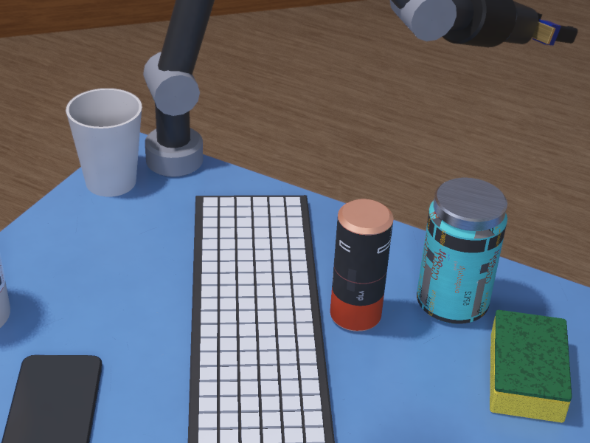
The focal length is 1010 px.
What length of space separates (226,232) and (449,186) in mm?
263

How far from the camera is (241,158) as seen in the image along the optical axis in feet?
8.79

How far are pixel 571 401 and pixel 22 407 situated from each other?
1.682 ft

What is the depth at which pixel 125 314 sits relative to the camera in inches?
40.59

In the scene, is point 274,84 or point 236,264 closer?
point 236,264

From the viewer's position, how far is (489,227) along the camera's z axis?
3.150 feet

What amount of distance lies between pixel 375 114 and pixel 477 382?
195.2cm

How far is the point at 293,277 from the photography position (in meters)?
1.06

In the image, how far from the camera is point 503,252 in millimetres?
2414

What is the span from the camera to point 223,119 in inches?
111.23

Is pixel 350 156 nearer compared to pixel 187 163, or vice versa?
pixel 187 163

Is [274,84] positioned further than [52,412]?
Yes

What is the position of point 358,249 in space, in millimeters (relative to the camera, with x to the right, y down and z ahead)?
(60, 26, 954)

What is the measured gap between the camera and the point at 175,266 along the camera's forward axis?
3.586ft

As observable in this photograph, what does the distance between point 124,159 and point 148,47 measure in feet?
6.71

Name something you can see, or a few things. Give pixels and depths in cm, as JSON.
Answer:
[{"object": "jar", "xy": [462, 249], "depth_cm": 97.1}, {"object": "cup", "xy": [108, 144], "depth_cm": 112.9}]

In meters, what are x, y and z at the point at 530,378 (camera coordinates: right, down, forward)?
(0.218, 0.145, 0.934)

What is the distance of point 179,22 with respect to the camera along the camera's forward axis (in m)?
1.12
